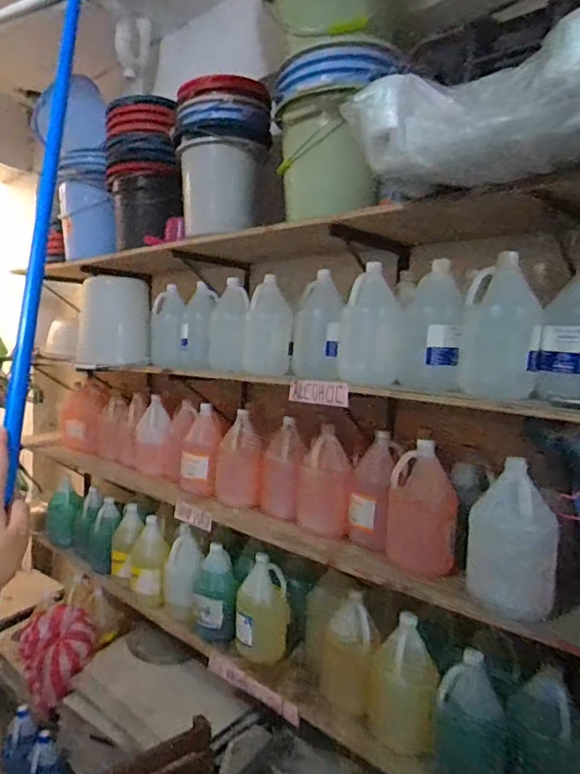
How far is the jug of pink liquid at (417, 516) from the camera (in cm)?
130.3
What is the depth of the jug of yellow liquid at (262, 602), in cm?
157.4
